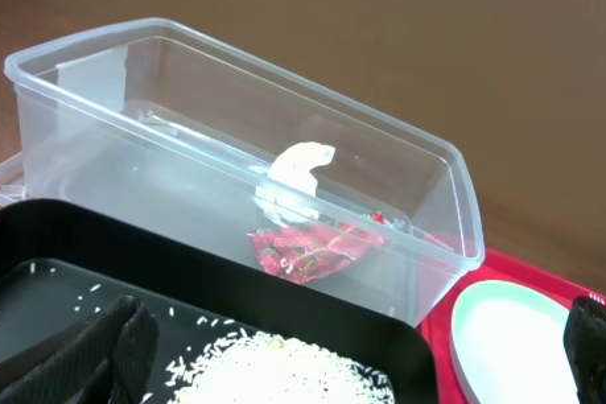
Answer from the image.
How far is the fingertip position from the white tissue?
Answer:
0.29 metres
